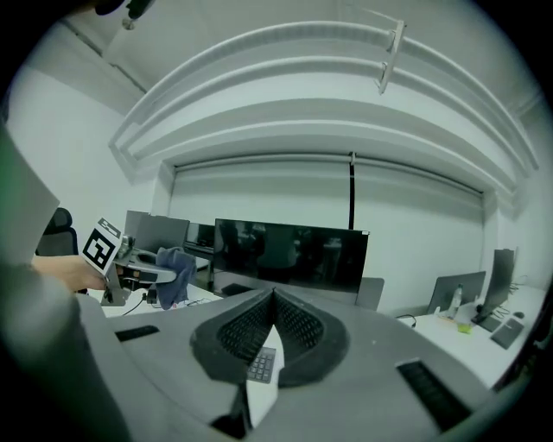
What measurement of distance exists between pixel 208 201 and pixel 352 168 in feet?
3.862

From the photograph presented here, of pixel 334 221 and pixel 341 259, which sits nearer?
pixel 341 259

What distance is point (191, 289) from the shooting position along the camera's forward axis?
69.6 centimetres

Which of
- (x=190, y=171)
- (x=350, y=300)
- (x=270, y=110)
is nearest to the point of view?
(x=350, y=300)

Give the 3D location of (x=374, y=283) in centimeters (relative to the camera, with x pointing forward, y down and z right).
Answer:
(49.7, 28.4, 46.2)

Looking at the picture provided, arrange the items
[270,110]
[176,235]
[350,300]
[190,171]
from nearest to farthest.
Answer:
1. [350,300]
2. [176,235]
3. [270,110]
4. [190,171]

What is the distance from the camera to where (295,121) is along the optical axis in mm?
749

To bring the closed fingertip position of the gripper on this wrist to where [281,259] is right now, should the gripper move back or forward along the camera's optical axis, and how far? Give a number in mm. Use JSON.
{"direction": "forward", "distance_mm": 352}

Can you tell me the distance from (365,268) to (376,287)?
0.279 metres

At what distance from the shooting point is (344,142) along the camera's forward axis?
2.269 feet

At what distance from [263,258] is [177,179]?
1.404m

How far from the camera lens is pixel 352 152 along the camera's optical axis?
766mm

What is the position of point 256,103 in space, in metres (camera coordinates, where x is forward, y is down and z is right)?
(0.675, -0.793, -0.132)

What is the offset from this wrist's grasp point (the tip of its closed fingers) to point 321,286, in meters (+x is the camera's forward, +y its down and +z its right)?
(0.316, 0.170, 0.168)

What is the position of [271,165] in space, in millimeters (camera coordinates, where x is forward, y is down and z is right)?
(953, -447, -35)

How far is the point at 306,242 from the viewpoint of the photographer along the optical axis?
0.445 metres

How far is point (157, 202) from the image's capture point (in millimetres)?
1050

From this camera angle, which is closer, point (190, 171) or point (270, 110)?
point (270, 110)

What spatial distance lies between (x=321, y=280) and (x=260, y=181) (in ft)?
2.620

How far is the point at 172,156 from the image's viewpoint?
38.65 inches

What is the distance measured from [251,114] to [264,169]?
1.372 feet

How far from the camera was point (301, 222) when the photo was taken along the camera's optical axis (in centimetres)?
87.4

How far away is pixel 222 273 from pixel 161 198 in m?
1.214

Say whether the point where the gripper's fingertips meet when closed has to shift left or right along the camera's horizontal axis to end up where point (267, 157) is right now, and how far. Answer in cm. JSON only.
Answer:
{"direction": "left", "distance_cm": 6.0}

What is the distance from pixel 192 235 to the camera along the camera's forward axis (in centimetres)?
126.7

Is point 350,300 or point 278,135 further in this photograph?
point 278,135

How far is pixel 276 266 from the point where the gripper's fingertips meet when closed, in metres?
0.368
